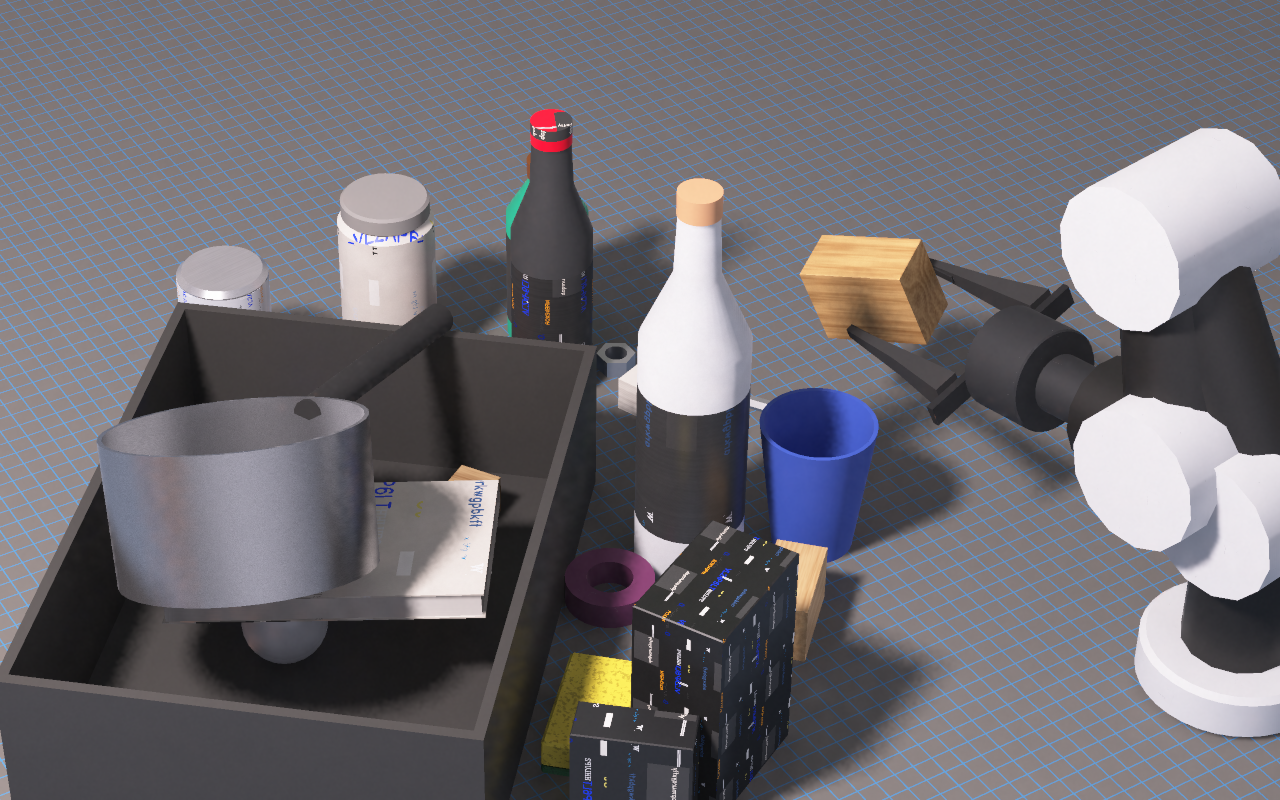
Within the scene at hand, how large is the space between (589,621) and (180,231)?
576 millimetres

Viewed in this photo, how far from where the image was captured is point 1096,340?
228.2 cm

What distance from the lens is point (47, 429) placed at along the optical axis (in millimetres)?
2173

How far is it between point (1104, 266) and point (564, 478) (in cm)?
38.8

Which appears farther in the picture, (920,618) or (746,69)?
(746,69)

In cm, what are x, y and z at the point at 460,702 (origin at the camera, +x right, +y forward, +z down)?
(-11.7, 194.3, 19.8)

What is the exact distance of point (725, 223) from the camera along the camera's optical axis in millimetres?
2403

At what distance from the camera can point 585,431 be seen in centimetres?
205.1

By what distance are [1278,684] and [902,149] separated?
28.46 inches

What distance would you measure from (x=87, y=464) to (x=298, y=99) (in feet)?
1.695

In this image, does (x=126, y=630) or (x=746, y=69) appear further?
(x=746, y=69)

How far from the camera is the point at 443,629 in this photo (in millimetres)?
2000

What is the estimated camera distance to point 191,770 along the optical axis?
1.801 m

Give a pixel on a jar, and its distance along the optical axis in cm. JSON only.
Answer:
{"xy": [386, 249], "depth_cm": 213.3}

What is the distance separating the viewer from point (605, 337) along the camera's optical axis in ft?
7.464

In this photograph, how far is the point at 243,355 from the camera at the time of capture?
2107 millimetres

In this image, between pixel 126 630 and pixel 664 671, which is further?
pixel 126 630

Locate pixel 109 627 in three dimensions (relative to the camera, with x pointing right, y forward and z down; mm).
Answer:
(-355, 1988, 152)
